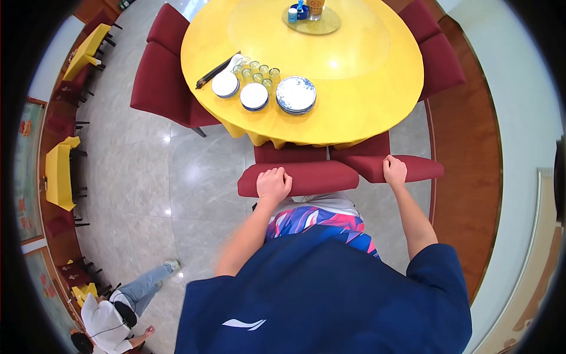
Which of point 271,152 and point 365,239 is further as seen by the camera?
point 271,152

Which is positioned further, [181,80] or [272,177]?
[181,80]

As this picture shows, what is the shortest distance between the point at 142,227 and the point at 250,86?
1.893 meters

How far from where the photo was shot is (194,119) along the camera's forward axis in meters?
1.035

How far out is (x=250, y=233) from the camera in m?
0.428

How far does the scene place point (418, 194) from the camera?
1.510 metres

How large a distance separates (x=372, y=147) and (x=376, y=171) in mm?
519

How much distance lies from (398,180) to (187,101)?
118.0 cm

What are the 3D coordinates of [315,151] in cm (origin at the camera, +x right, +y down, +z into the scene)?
(13.3, -17.5, 104.5)

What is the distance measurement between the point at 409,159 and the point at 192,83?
1055 millimetres

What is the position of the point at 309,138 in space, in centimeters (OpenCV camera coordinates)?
(7.3, -18.4, 76.5)

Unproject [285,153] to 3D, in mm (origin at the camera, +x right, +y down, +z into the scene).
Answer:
(-41, -158, 1032)

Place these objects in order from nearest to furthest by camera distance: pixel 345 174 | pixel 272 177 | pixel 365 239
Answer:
pixel 365 239
pixel 272 177
pixel 345 174

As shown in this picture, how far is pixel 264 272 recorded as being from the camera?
0.274m

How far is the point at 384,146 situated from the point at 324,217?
30.53 inches

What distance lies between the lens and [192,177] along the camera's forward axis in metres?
1.484

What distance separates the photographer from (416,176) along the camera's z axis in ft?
1.826

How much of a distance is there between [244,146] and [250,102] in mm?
856

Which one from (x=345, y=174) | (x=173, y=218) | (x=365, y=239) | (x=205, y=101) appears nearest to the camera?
(x=365, y=239)

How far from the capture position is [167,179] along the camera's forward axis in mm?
1447

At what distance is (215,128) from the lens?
4.741 ft

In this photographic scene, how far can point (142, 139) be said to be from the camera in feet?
4.570

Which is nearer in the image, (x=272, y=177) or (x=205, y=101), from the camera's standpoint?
(x=272, y=177)
